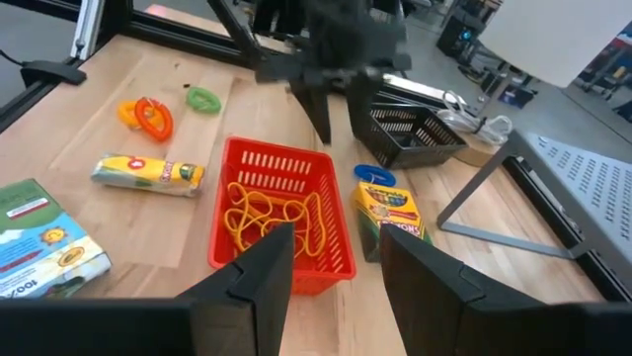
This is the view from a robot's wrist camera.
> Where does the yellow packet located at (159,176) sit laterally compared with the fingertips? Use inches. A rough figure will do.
left by 6
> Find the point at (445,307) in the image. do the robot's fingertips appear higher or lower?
higher
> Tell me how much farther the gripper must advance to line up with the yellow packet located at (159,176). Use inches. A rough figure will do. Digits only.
8
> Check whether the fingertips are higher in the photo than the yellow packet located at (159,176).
no
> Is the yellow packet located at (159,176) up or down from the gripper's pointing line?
down
